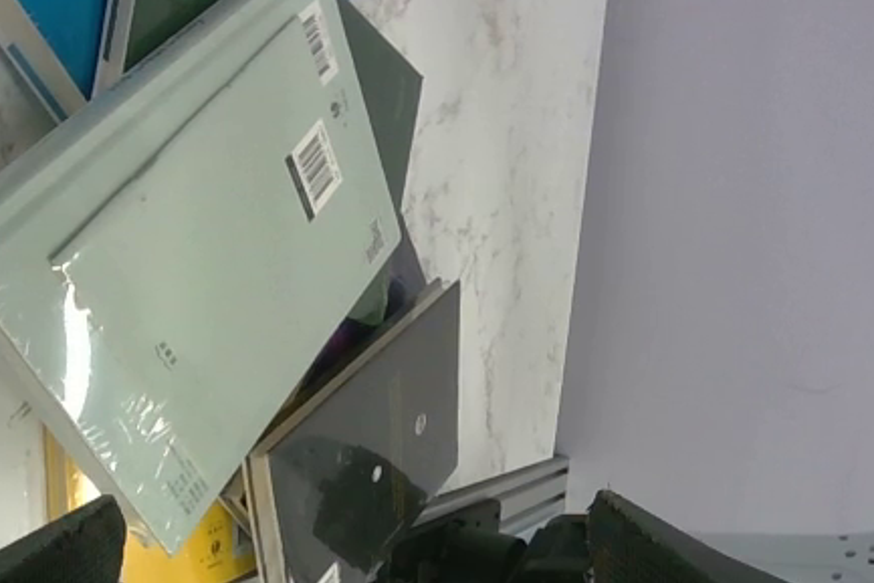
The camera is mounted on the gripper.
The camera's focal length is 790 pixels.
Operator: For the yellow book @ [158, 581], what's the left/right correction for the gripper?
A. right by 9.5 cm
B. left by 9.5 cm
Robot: B
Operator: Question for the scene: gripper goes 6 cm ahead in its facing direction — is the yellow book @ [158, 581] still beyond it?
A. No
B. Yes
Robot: B
